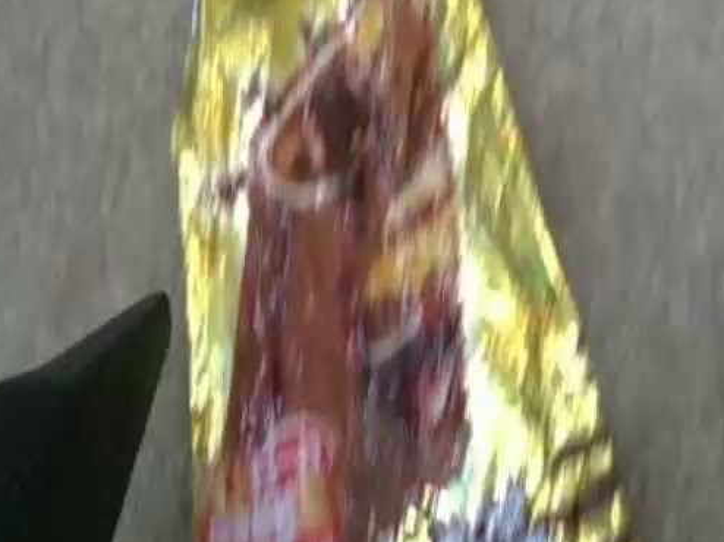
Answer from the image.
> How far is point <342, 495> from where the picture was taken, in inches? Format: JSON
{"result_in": 4.9}
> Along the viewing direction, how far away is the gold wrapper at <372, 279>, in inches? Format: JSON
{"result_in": 5.3}
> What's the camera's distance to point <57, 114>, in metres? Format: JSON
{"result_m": 0.163}
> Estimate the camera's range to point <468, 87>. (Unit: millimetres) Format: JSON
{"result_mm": 143}
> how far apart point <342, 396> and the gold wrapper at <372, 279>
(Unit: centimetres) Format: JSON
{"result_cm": 1.7}
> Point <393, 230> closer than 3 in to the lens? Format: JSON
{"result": false}
